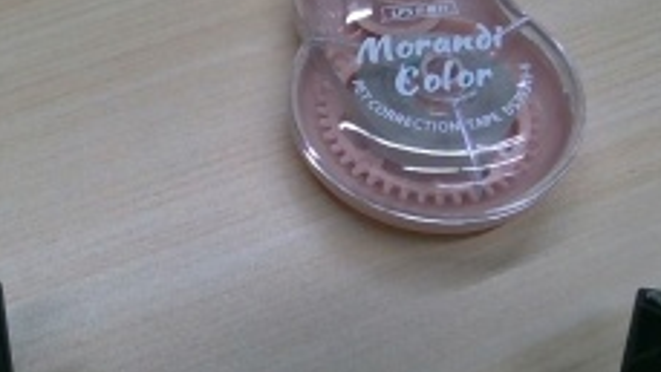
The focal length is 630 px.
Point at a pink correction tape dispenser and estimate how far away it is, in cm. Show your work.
Pixel: (437, 96)
Opposite edges: (295, 82), (575, 82)
Size in pixels = 575 - 295 = 280 px
True size ≈ 5.0 cm
Distance = focal length * true size / size in pixels = 630 * 5.0 / 280 = 11.2 cm
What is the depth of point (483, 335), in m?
0.102
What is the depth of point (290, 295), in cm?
10.5
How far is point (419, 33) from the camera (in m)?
0.110
